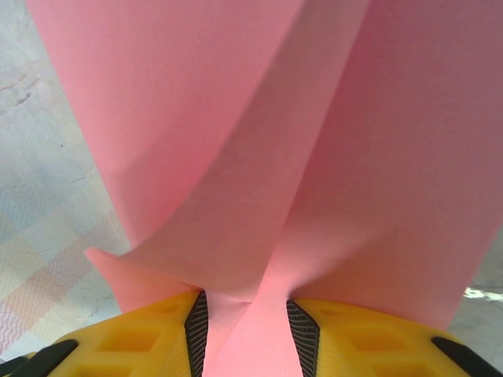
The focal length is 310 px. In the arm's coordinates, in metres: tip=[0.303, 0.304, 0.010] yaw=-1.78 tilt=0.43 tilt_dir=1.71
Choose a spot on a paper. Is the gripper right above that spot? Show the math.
Paper: at (311, 141)
Going straight down, the gripper lands at: (255, 299)
Error right in the image ≈ 0.012 m
Error up in the image ≈ 0.056 m
Image right, in the arm's axes = (cos(yaw), sin(yaw)) = (cos(-1.78), sin(-1.78)) = (-0.208, -0.978)
Image up, in the arm's axes = (-sin(yaw), cos(yaw)) = (0.978, -0.208)
Move = error right × image right + error up × image up = 0.012 × (-0.208, -0.978) + 0.056 × (0.978, -0.208) = (0.052, -0.023) m
New position = tip + move = (0.303, 0.304) + (0.052, -0.023) = (0.355, 0.281) m
Length of the move = √(0.052² + (-0.023)²) = 0.057 m
Lined up (within 0.02 m)? 0.057 ≥ 0.02, so no
